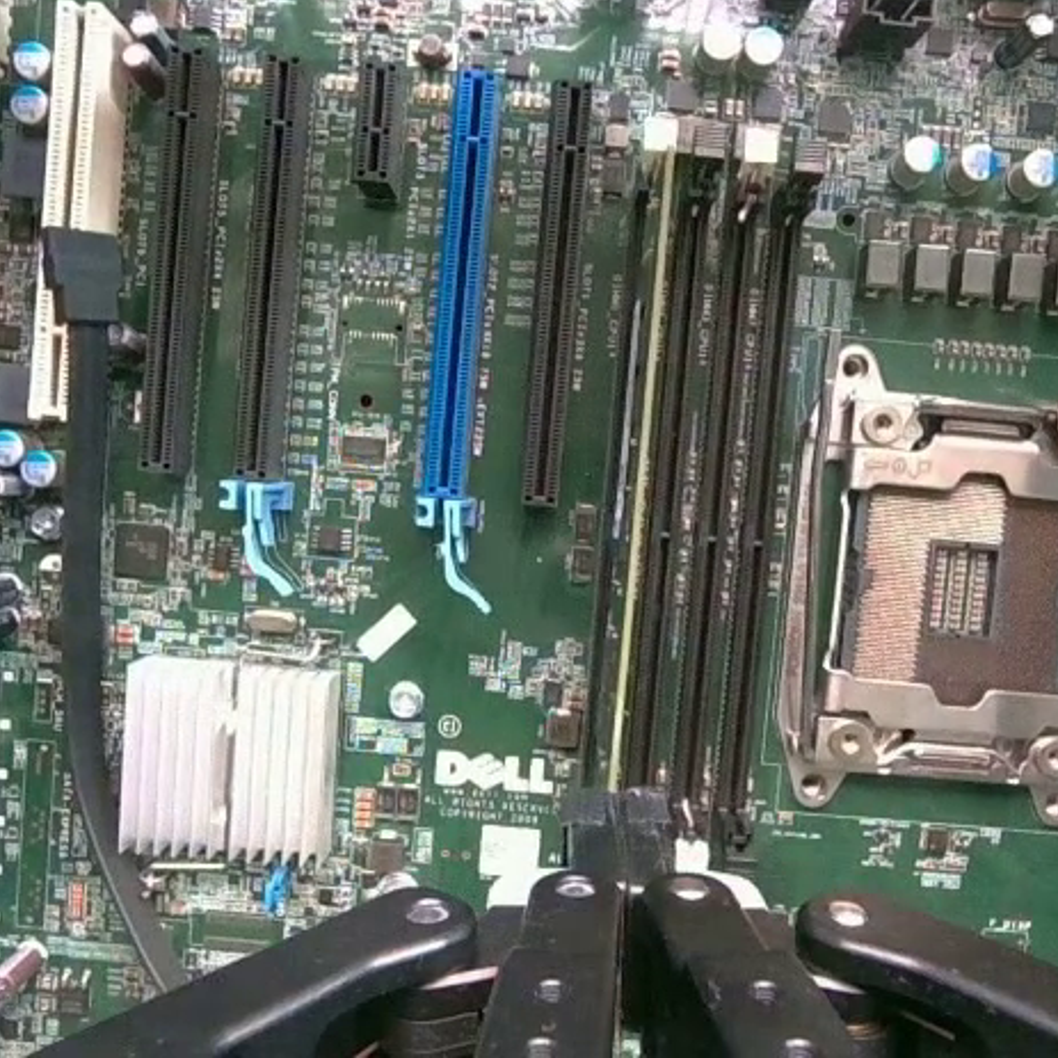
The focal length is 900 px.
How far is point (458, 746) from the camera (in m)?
0.202
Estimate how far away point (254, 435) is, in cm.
19.3
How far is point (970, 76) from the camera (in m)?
0.198
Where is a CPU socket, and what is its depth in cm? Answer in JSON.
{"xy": [960, 663], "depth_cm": 19.9}
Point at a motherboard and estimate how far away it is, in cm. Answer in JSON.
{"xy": [652, 519], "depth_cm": 19.8}
